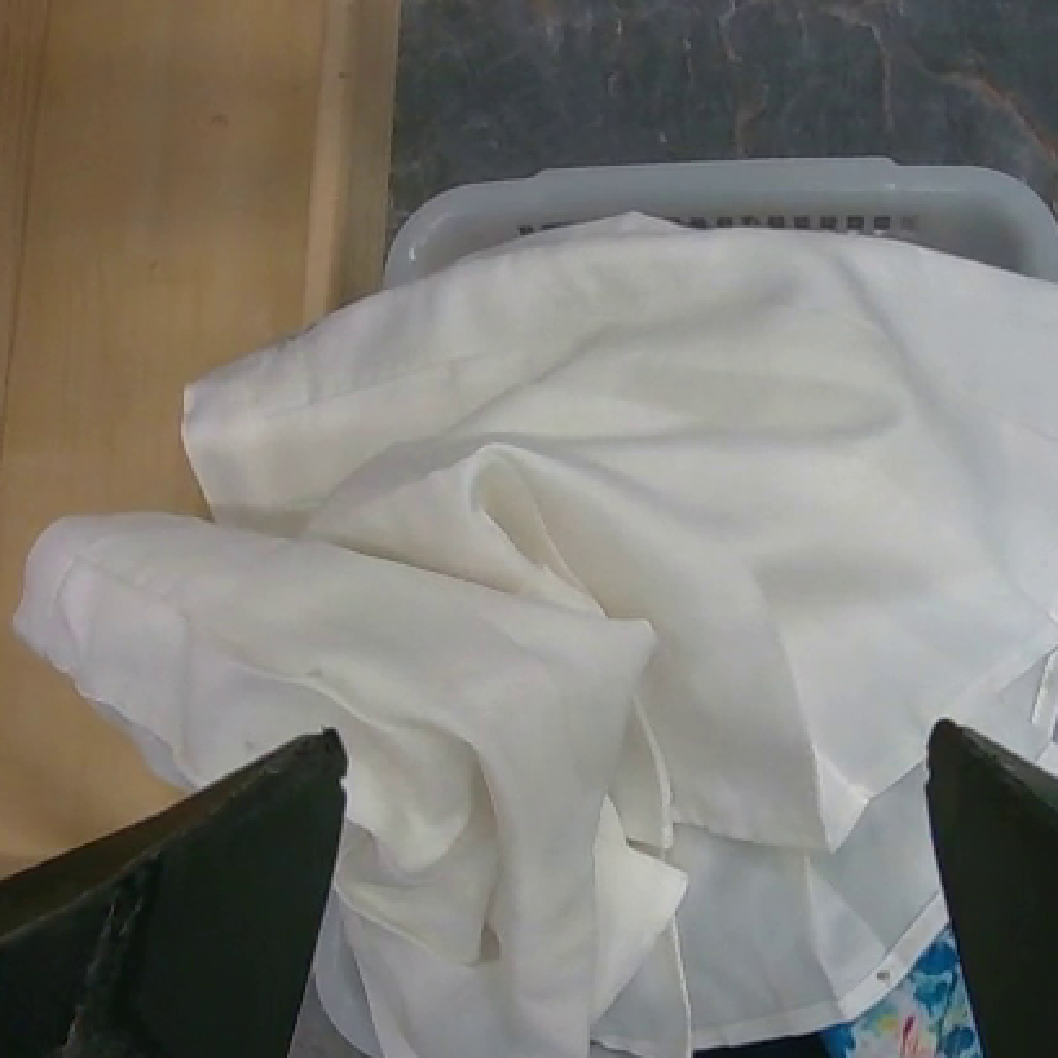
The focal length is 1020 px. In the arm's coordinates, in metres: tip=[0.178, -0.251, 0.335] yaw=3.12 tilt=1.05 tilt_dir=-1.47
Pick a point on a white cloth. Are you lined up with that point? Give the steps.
White cloth: at (655, 572)
Spot straight below the gripper: (753, 766)
Error right in the picture ~ -0.023 m
Error up in the picture ~ 0.054 m
Picture right, in the arm's axes = (cos(yaw), sin(yaw)) = (cos(3.12), sin(3.12)) = (-1.000, 0.022)
Picture up, in the arm's axes = (-sin(yaw), cos(yaw)) = (-0.022, -1.000)
Move = error right * picture right + error up * picture up = -0.023 * (-1.000, 0.022) + 0.054 * (-0.022, -1.000) = (0.022, -0.055) m
Target = tip + move = (0.178, -0.251) + (0.022, -0.055) = (0.200, -0.306) m
Length of the move = sqrt(0.022**2 + (-0.055)**2) = 0.059 m
Lined up (within 0.02 m)? 0.059 >= 0.02, so no
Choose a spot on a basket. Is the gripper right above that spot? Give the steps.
Basket: at (707, 195)
Spot straight below the gripper: (753, 766)
Error right in the picture ~ -0.019 m
Error up in the picture ~ 0.219 m
Picture right, in the arm's axes = (cos(yaw), sin(yaw)) = (cos(3.12), sin(3.12)) = (-1.000, 0.022)
Picture up, in the arm's axes = (-sin(yaw), cos(yaw)) = (-0.022, -1.000)
Move = error right * picture right + error up * picture up = -0.019 * (-1.000, 0.022) + 0.219 * (-0.022, -1.000) = (0.014, -0.219) m
Target = tip + move = (0.178, -0.251) + (0.014, -0.219) = (0.192, -0.470) m
Length of the move = sqrt(0.014**2 + (-0.219)**2) = 0.219 m
Lined up (within 0.02 m)? 0.219 >= 0.02, so no
